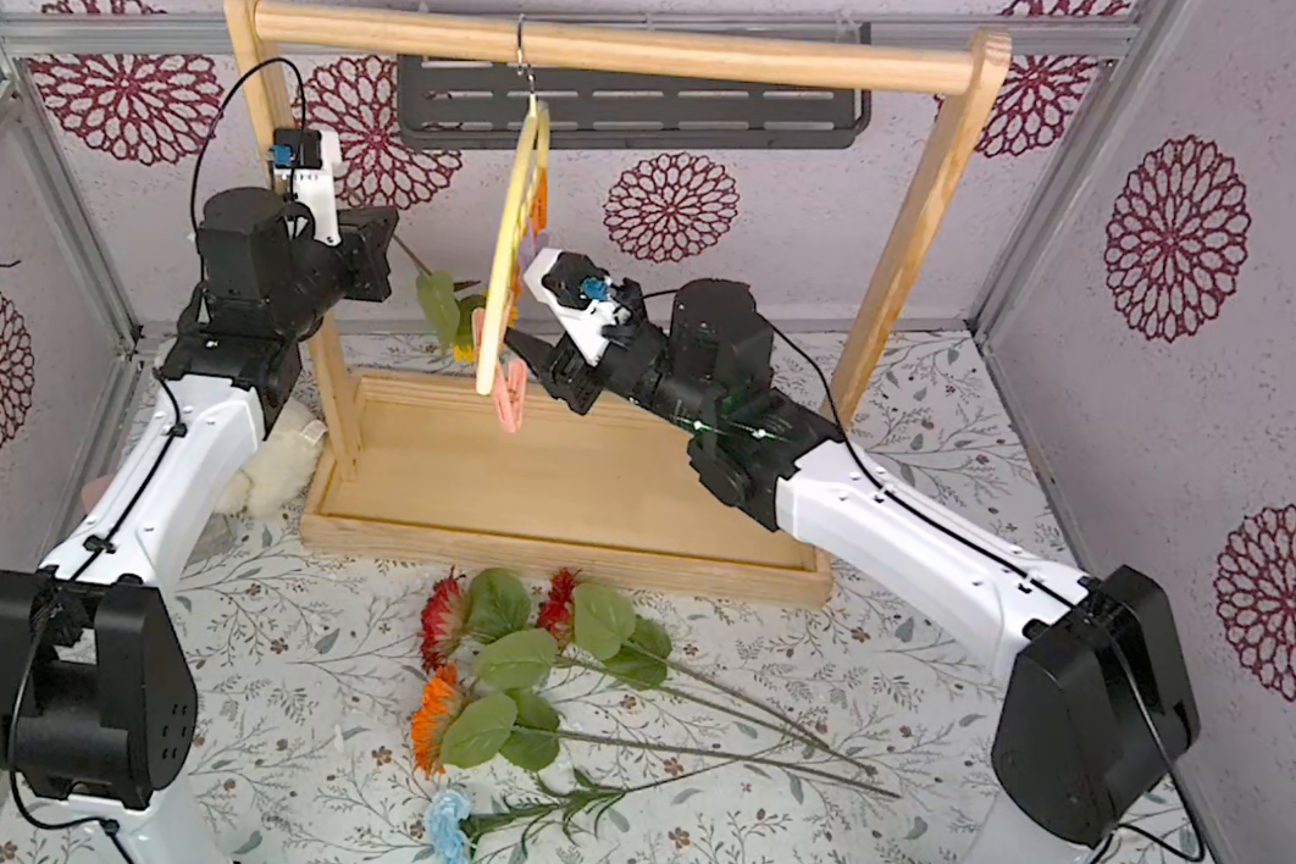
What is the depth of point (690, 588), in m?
0.969
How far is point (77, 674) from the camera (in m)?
0.513
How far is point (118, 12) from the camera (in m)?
0.946
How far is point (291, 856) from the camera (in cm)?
81.8
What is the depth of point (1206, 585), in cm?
89.4
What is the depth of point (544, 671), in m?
0.918
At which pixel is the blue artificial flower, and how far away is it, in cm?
(450, 826), 78.8 cm
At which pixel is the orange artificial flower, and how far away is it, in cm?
(453, 726), 81.8 cm
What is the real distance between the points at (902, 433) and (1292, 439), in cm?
38.6
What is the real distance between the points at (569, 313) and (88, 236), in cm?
76.2
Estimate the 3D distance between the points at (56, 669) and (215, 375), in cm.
20.7
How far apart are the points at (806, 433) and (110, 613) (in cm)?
44.4
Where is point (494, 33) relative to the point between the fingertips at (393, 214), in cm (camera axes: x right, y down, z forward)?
9.7, -8.2, -19.9
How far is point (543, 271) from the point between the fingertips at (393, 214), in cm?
24.6
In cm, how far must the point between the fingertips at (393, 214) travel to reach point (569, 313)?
26.2
